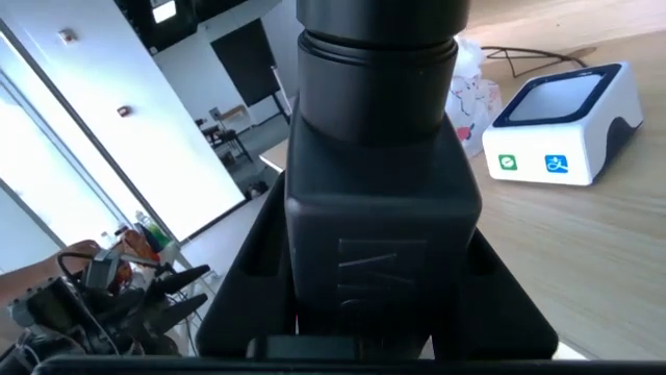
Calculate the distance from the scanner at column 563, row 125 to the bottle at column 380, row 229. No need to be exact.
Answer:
Somewhere around 29 cm.
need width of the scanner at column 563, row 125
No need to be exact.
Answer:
Close to 15 cm.
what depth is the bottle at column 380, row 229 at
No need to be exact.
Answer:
Close to 6 cm.
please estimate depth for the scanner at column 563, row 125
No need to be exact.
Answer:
Its depth is about 28 cm.
